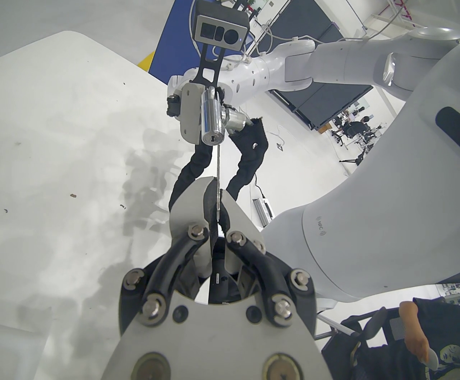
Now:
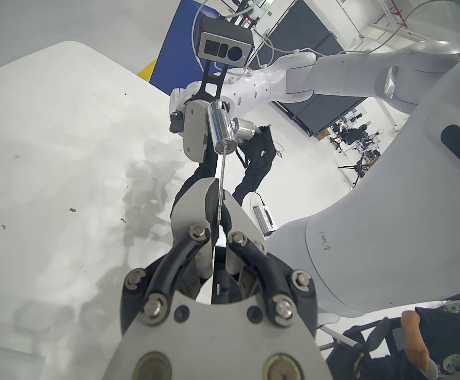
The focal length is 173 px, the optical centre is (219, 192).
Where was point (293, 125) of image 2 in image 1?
[294, 118]
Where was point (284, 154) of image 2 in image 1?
[284, 147]
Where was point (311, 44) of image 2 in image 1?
[313, 34]
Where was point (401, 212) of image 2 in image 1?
[397, 196]
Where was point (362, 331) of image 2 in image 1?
[359, 321]
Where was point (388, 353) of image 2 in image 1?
[385, 342]
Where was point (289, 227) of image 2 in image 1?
[287, 215]
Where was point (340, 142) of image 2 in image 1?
[342, 136]
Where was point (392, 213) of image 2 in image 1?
[388, 198]
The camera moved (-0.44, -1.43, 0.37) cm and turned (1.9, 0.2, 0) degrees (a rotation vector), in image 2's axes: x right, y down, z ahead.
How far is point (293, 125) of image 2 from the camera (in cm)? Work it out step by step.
In image 1: (294, 118)
Lens distortion: small
Without the rotation = (294, 118) rotated by (-1.9, -0.2, 0) degrees = (292, 125)
Shift in x = 292 − 293 = -1 px, too small to triangulate
Depth ≈ 403.1 cm
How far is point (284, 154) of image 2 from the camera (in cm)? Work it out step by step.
In image 1: (284, 147)
Lens distortion: small
Without the rotation = (284, 147) rotated by (-1.9, -0.2, 0) degrees = (283, 153)
Shift in x = 283 − 284 = -1 px, too small to triangulate
Depth ≈ 288.3 cm
